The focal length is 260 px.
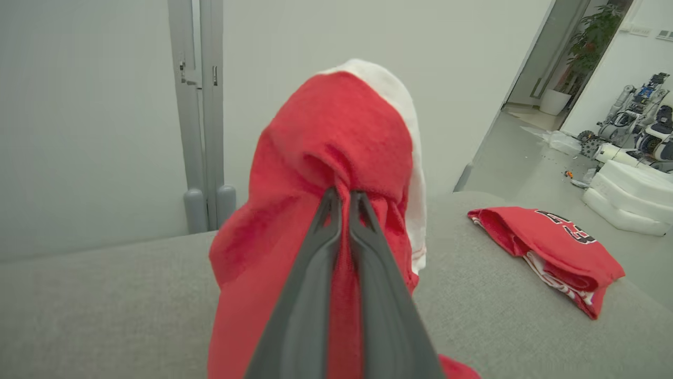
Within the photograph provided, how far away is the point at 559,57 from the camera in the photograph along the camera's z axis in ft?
11.51

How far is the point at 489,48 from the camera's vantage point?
2.473 feet

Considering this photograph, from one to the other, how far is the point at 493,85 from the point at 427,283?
2.720 ft

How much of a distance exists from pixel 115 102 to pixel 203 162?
179 mm

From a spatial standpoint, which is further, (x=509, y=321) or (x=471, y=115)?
(x=471, y=115)

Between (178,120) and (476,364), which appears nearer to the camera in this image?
(476,364)

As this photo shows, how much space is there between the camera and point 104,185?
467 millimetres

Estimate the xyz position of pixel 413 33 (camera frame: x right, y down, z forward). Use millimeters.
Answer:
(182, -354, 603)

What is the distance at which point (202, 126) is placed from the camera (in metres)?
0.50

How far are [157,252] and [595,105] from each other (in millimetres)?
4136

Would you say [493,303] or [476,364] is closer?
[476,364]

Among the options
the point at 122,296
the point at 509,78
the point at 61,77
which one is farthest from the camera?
the point at 509,78

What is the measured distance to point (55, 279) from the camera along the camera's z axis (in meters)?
0.21

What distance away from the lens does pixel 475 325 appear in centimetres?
26.4

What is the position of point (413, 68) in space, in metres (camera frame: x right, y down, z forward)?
(0.197, -0.294, 0.660)

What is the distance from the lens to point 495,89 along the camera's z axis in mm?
874

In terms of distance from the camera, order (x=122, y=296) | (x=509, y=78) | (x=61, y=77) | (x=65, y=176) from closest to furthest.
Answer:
(x=122, y=296) < (x=61, y=77) < (x=65, y=176) < (x=509, y=78)

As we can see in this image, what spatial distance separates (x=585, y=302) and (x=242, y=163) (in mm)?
626

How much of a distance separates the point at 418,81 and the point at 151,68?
604 mm

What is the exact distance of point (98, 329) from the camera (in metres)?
0.19

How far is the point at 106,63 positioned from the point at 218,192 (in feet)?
1.01

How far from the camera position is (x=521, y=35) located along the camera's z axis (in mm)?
787

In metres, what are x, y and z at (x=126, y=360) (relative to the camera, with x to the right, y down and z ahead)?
(-0.151, 0.128, 0.174)
